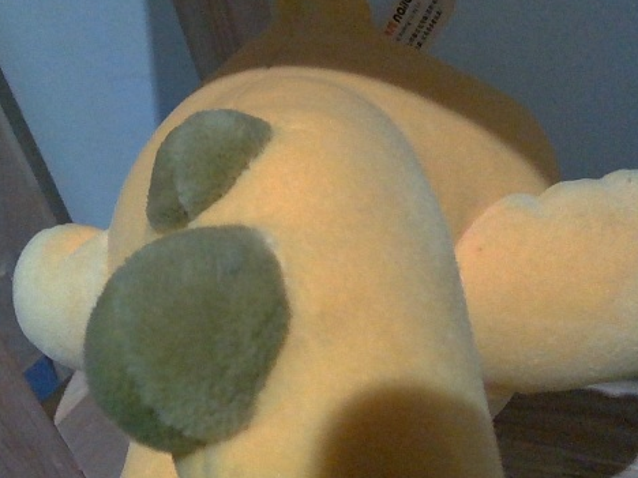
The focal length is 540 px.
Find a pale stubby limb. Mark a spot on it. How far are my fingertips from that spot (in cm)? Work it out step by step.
Where the fingertips would meet: pixel (302, 345), depth ≈ 10.0 cm
Pale stubby limb: pixel (588, 273), depth ≈ 10.4 cm
Forward = object depth - fingertip depth = 10.4 - 10.0 = 0.4 cm
Right of the fingertips ≈ 5.5 cm
Down from the fingertips ≈ -1.3 cm
Distance = √(forward² + right² + down²) = √(0.4² + 5.5² + (-1.3)²) = 5.7 cm
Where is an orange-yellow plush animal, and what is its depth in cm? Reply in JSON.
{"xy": [370, 232], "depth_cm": 6.8}
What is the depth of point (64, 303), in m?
0.141
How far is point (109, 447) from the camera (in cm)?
20.4
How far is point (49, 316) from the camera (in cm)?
14.3
